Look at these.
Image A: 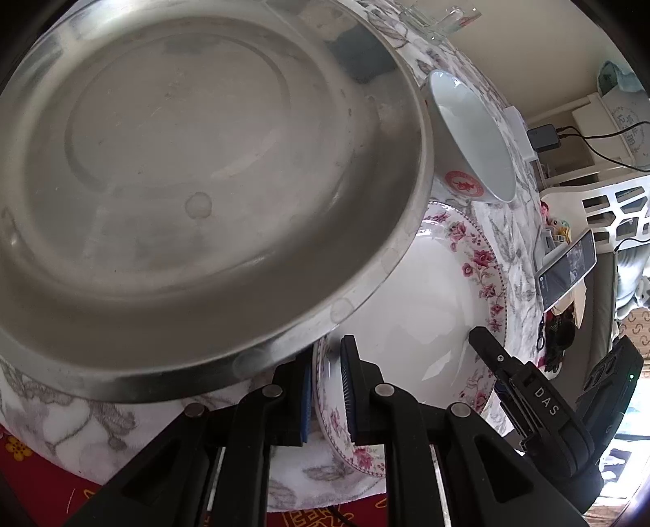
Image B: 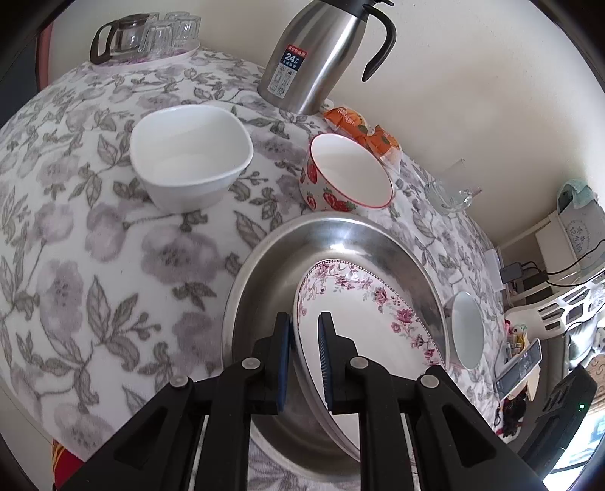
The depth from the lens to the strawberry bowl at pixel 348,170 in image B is 30.1 cm.
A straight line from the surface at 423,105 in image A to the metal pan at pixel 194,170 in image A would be 11.2 cm long.
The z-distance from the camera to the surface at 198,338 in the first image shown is 5.5 cm.
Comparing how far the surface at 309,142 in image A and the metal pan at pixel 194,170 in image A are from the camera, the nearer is the metal pan at pixel 194,170 in image A.
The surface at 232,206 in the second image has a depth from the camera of 23.1 cm.
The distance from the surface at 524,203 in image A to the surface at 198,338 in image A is 43.7 cm.
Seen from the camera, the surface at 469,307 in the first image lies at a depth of 17.9 cm.
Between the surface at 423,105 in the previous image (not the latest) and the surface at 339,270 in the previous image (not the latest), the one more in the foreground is the surface at 339,270 in the previous image (not the latest).
